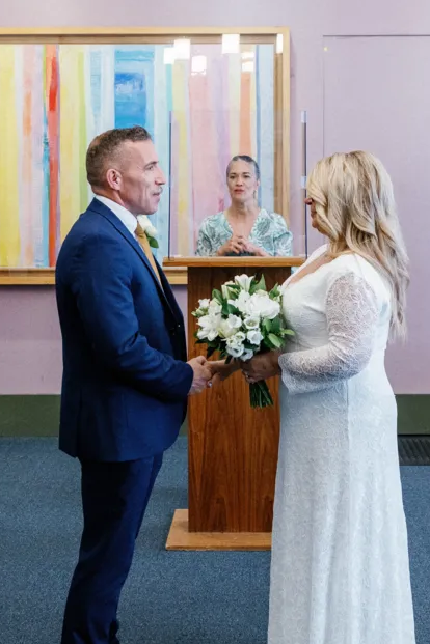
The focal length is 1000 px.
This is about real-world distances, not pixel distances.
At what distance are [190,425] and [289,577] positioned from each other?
1.62 meters

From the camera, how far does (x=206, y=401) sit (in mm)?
4259

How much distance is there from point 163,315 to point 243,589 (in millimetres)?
1422

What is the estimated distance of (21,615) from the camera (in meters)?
3.58

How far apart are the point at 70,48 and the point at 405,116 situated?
6.76ft

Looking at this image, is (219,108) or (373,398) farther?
(219,108)

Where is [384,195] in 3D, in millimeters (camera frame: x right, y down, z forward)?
(460, -343, 2678)

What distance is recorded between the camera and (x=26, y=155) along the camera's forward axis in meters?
5.97

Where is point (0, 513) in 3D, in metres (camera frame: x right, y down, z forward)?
(-0.99, 0.88, 4.69)

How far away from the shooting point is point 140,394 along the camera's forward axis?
269 centimetres

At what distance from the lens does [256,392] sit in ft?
9.88

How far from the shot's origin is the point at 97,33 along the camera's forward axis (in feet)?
19.3

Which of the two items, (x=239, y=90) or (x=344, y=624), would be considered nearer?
(x=344, y=624)

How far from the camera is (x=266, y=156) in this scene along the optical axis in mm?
5913

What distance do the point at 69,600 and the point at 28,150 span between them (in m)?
3.73

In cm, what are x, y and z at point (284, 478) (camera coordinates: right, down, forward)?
(19, 43, 277)

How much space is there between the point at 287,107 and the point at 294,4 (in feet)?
2.09

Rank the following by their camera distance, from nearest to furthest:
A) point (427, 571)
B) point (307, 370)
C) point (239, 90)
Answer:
point (307, 370) → point (427, 571) → point (239, 90)

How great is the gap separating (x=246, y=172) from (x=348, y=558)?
2915 millimetres

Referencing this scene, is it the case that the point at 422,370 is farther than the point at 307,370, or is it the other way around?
the point at 422,370

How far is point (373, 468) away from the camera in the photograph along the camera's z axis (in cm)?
265

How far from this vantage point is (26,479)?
5.24 metres

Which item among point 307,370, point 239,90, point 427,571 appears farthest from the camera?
point 239,90
